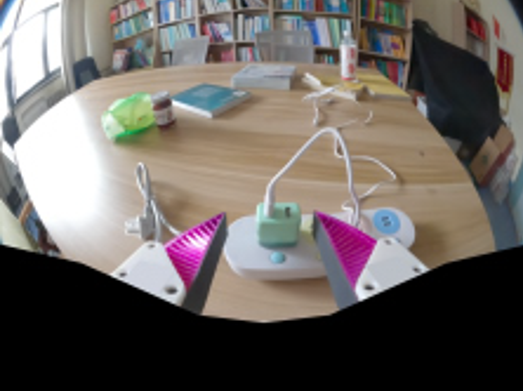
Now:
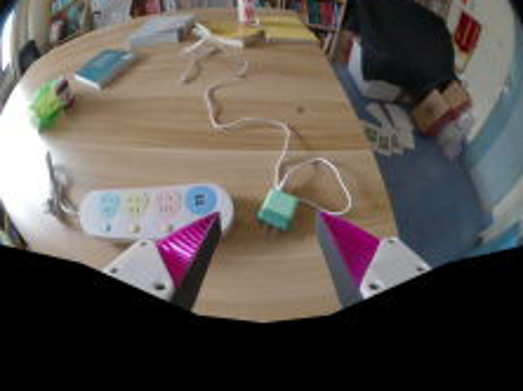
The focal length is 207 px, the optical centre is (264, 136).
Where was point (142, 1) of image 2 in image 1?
[217, 50]
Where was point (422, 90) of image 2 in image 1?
[478, 140]
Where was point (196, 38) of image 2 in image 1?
[307, 88]
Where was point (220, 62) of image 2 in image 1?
[340, 111]
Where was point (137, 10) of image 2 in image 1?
[212, 58]
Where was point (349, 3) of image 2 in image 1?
[412, 61]
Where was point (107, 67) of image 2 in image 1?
[215, 99]
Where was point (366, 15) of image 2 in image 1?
[429, 72]
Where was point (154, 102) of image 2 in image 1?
[290, 139]
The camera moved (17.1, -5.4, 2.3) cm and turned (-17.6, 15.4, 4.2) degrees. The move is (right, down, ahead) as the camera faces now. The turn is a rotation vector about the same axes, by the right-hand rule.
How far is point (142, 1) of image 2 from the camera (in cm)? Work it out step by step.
Match in image 1: (217, 50)
Lens distortion: too large to triangulate
Estimated depth ≈ 149.6 cm
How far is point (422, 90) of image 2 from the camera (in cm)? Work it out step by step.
Match in image 1: (478, 140)
Lens distortion: too large to triangulate
Estimated depth ≈ 150.8 cm
